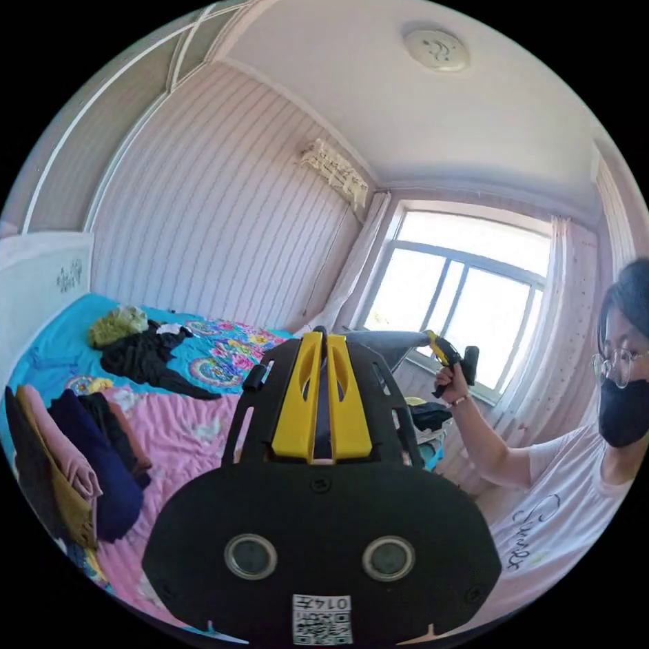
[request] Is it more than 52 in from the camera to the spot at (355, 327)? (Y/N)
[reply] Y.
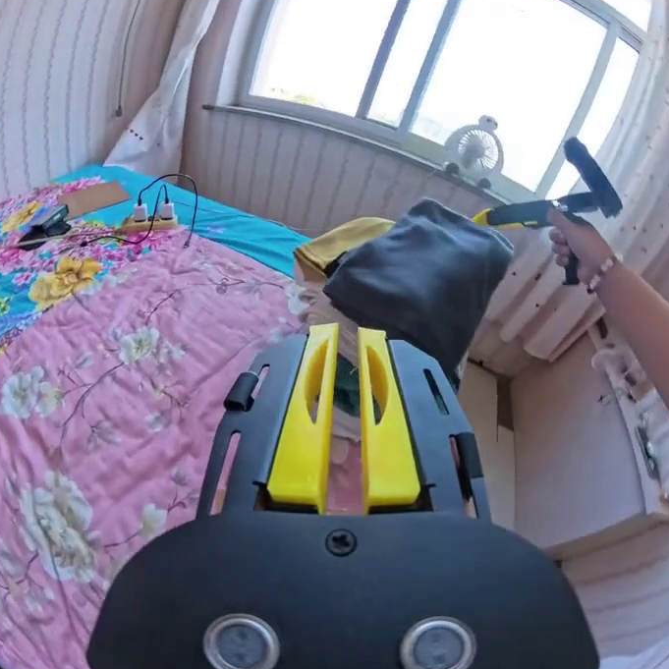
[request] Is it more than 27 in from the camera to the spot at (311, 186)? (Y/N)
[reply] Y.
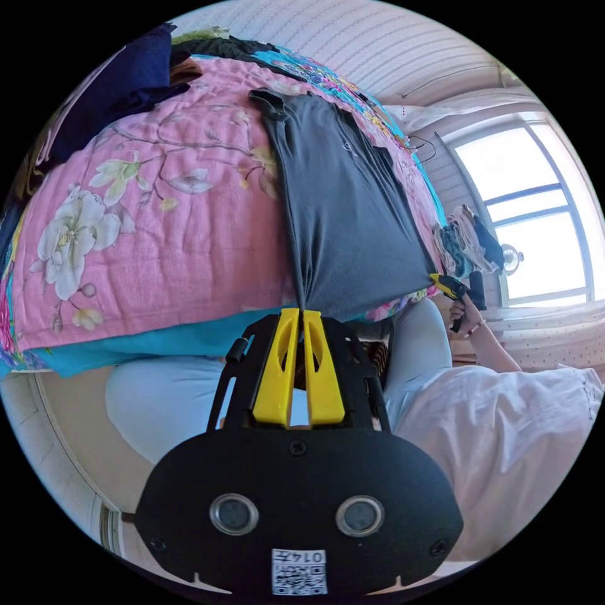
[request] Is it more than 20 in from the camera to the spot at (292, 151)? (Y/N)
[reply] N.
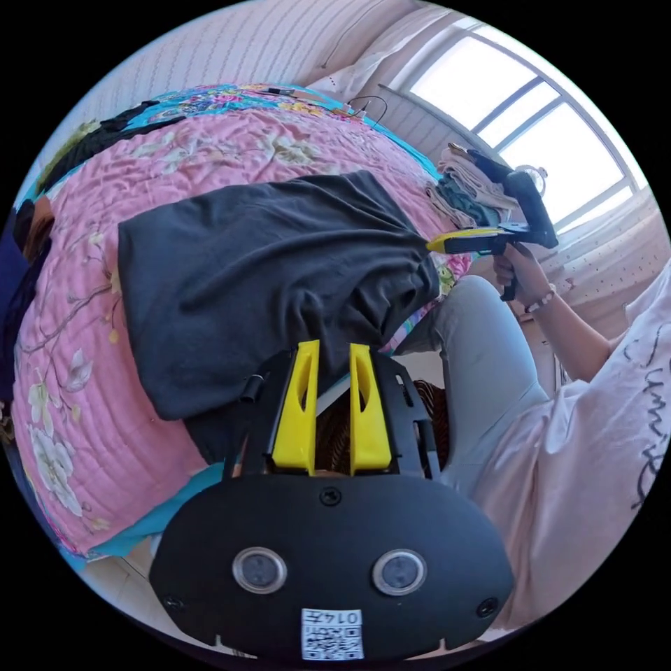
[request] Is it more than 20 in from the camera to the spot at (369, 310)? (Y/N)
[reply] N.
